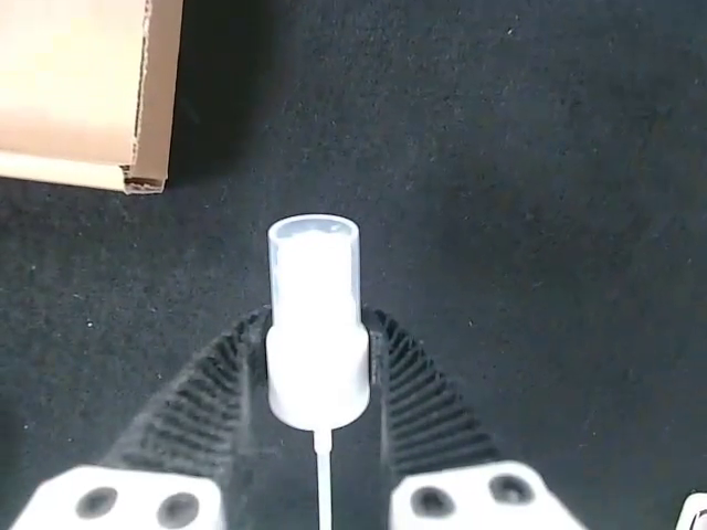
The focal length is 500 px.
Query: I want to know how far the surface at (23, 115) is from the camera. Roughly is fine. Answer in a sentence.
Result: The distance from the camera to the surface at (23, 115) is 21 cm.
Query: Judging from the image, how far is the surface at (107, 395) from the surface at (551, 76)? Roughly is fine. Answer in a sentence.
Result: The vector from the surface at (107, 395) to the surface at (551, 76) has a length of 24 cm.
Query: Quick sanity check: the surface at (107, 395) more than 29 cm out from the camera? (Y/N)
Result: N
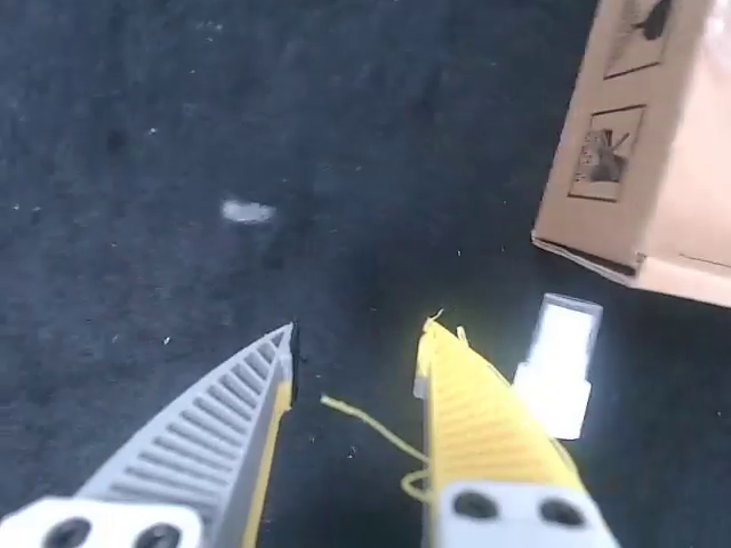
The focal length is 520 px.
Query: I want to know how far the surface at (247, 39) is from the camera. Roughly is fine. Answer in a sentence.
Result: The distance from the camera to the surface at (247, 39) is 15 cm.
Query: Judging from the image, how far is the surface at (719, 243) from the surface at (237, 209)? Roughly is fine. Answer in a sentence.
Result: The vector from the surface at (719, 243) to the surface at (237, 209) has a length of 16 cm.
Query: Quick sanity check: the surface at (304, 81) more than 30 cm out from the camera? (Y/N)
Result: N
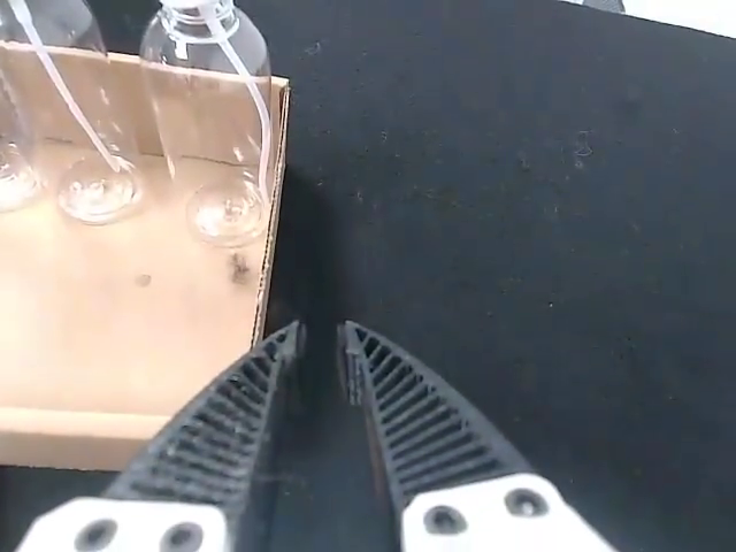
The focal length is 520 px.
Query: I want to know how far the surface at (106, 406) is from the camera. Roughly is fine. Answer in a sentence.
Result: The distance from the camera to the surface at (106, 406) is 22 cm.
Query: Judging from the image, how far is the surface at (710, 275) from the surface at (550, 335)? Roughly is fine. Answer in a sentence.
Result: The vector from the surface at (710, 275) to the surface at (550, 335) has a length of 11 cm.
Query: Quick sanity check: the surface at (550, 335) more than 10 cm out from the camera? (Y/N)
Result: Y
